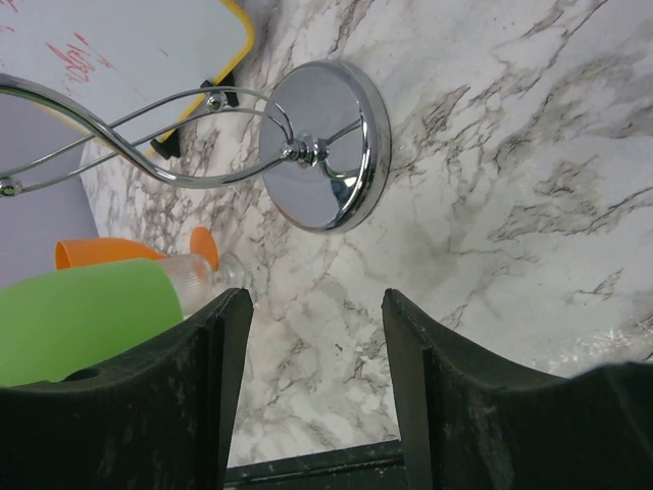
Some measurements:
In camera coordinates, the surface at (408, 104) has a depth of 29.1 cm.
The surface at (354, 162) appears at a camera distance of 30.7 cm.
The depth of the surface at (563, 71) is 22.0 cm.
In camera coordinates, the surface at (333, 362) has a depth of 39.4 cm.
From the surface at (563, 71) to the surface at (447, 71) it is 7.2 cm.
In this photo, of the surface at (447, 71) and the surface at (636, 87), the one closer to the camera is the surface at (636, 87).
